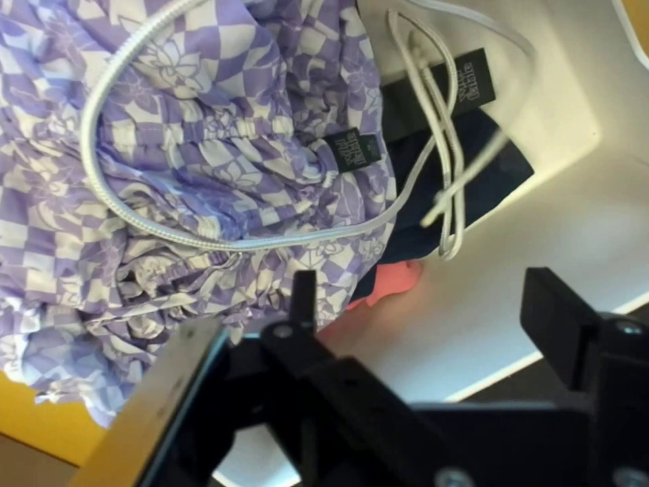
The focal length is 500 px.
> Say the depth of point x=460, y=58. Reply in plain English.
In this image, the depth of point x=460, y=58 is roughly 34.6 cm.
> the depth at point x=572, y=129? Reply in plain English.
The estimated depth of point x=572, y=129 from the camera is 38.9 cm.
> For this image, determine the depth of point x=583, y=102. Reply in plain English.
Along the camera's viewing axis, point x=583, y=102 is 37.8 cm out.
